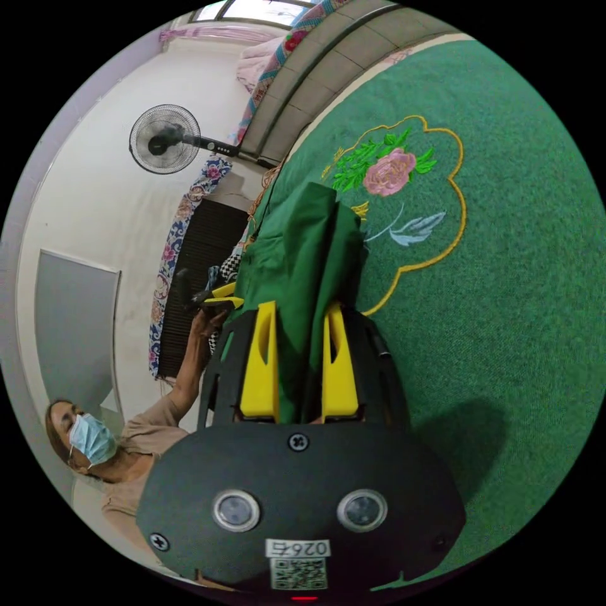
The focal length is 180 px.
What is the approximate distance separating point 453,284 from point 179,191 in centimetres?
212.4

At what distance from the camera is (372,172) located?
0.191 metres

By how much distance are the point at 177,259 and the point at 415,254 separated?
1.784 meters

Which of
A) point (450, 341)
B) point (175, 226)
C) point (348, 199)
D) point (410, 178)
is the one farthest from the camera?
point (175, 226)

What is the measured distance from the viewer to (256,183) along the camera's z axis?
1.697 m

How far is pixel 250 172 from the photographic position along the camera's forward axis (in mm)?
1667

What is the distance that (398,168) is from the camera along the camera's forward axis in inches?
5.95

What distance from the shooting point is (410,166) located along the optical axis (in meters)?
0.135

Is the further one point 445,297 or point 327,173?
point 327,173

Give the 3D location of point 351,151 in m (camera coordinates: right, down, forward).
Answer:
(0.092, -0.283, 0.242)

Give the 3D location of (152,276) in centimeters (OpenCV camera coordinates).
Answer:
(-145.4, -30.6, 135.5)

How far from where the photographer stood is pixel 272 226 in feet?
2.015

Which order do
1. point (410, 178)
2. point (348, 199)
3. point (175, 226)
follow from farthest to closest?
point (175, 226) > point (348, 199) > point (410, 178)

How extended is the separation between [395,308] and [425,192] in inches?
4.57

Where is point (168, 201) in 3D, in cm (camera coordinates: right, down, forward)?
(-132.2, -105.7, 127.3)

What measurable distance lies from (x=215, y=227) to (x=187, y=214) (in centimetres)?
30.8

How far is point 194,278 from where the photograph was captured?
57.33 inches

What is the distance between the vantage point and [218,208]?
1.430m

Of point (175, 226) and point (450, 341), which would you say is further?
point (175, 226)

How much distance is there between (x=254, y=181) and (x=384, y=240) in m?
2.142

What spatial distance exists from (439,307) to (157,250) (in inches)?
79.47

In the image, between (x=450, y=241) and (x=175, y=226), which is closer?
(x=450, y=241)

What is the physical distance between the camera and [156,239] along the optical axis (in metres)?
1.309
